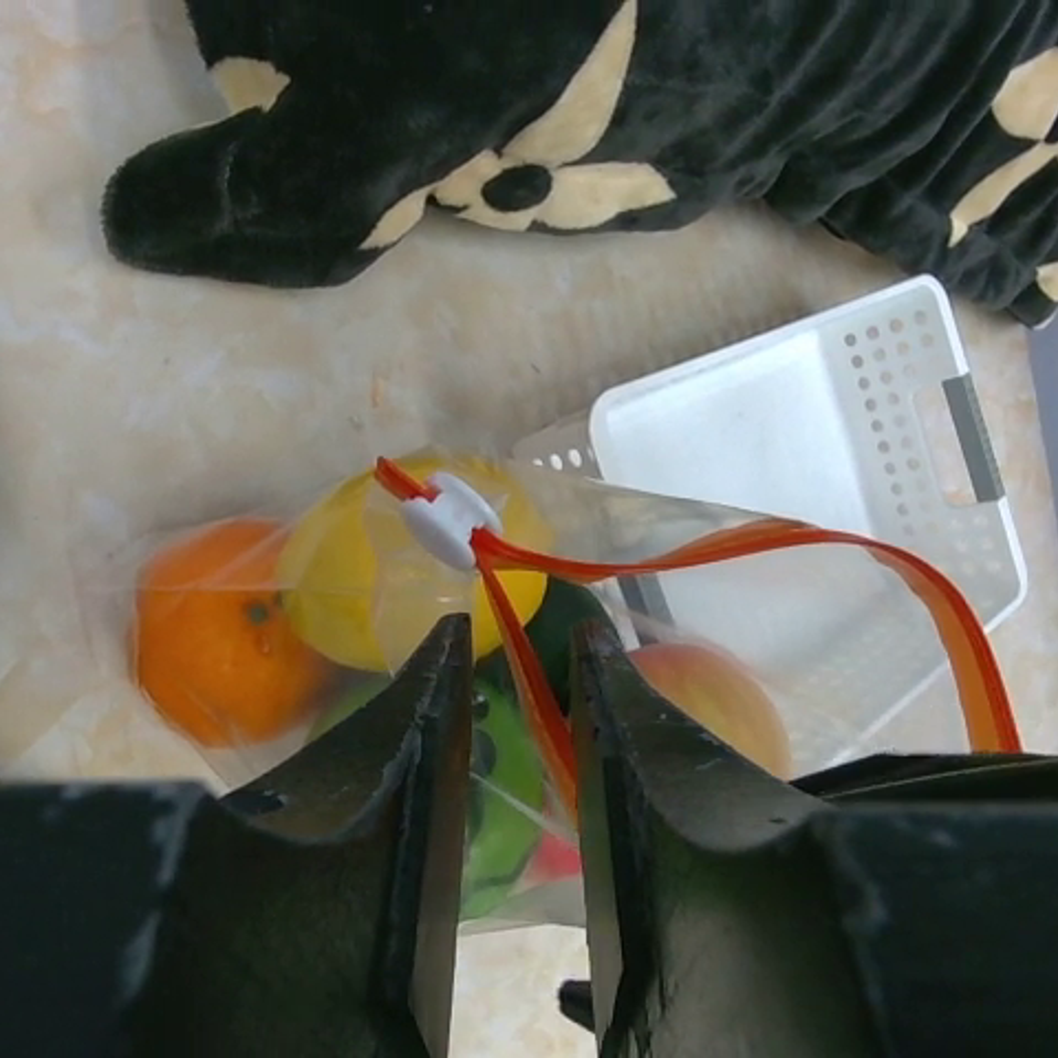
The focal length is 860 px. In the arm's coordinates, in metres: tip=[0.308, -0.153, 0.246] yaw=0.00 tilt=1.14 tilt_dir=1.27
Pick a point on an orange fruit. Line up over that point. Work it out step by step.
Orange fruit: at (225, 666)
Where the gripper would land: (281, 663)
Gap right in the image ~ -0.015 m
Gap up in the image ~ -0.001 m
Image right, in the arm's axes = (cos(yaw), sin(yaw)) = (cos(0.00), sin(0.00)) = (1.000, 0.000)
Image up, in the arm's axes = (-sin(yaw), cos(yaw)) = (0.000, 1.000)
Move = gap right * image right + gap up * image up = -0.015 * (1.000, 0.000) + (-0.001) * (0.000, 1.000) = (-0.015, -0.001) m
Goal = tip + move = (0.308, -0.153) + (-0.015, -0.001) = (0.293, -0.154) m
Length of the move = sqrt((-0.015)**2 + (-0.001)**2) = 0.015 m
Lined up before moving (within 0.02 m)? 0.015 < 0.02, so yes
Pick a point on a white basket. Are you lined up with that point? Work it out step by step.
White basket: at (794, 424)
Where the gripper would land: (281, 663)
Gap right in the image ~ 0.346 m
Gap up in the image ~ 0.157 m
Image right, in the arm's axes = (cos(yaw), sin(yaw)) = (cos(0.00), sin(0.00)) = (1.000, 0.000)
Image up, in the arm's axes = (-sin(yaw), cos(yaw)) = (0.000, 1.000)
Move = gap right * image right + gap up * image up = 0.346 * (1.000, 0.000) + 0.157 * (0.000, 1.000) = (0.346, 0.157) m
Goal = tip + move = (0.308, -0.153) + (0.346, 0.157) = (0.654, 0.004) m
Length of the move = sqrt(0.346**2 + 0.157**2) = 0.380 m
Lined up (within 0.02 m)? 0.380 >= 0.02, so no
